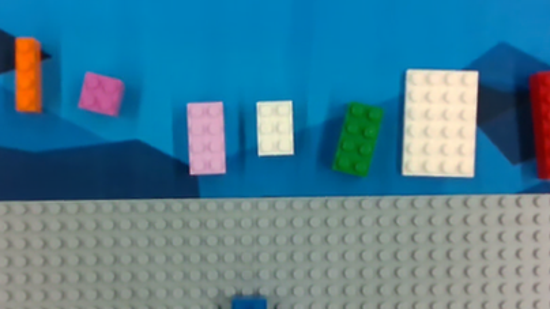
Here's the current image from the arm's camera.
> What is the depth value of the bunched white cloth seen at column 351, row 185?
not found
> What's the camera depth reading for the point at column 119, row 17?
28.6 centimeters
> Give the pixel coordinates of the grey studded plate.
column 511, row 296
